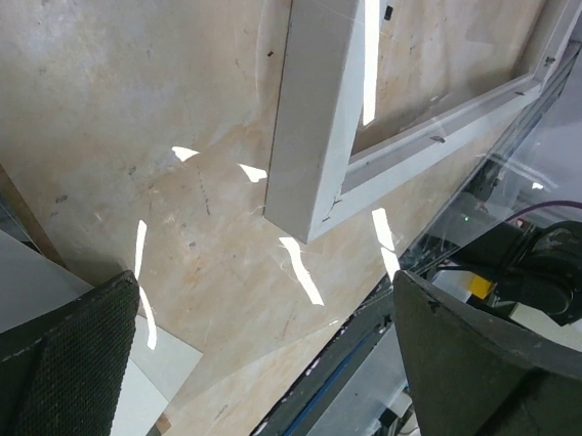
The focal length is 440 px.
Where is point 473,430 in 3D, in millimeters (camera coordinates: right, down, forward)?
(38, 44, 92)

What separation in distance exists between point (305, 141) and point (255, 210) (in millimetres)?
41

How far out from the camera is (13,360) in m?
0.073

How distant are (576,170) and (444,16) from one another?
0.591 m

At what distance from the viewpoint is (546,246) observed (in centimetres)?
41.3

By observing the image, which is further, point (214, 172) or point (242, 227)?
point (242, 227)

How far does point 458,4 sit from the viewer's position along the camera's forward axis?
251 millimetres

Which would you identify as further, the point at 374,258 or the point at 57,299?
the point at 374,258

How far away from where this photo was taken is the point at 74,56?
10.1 centimetres

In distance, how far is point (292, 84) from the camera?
16.1 centimetres

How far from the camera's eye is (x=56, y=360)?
0.087m

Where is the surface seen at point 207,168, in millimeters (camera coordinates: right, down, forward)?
(-30, -18, 156)

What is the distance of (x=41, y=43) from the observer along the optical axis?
0.094 m

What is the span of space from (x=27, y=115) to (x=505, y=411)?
0.117 m

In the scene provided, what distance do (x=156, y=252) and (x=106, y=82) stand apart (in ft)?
0.211

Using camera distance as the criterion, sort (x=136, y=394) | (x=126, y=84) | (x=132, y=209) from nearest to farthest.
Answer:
(x=126, y=84) → (x=132, y=209) → (x=136, y=394)

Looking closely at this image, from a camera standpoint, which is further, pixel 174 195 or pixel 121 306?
pixel 174 195

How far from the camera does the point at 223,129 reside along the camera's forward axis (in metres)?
0.152

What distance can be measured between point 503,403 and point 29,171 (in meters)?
0.115

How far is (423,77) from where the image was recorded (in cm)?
26.2

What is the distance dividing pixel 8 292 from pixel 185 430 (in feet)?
0.541

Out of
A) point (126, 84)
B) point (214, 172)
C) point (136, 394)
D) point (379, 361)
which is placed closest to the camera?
point (126, 84)

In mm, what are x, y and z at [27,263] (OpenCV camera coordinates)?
(-70, 12, 113)
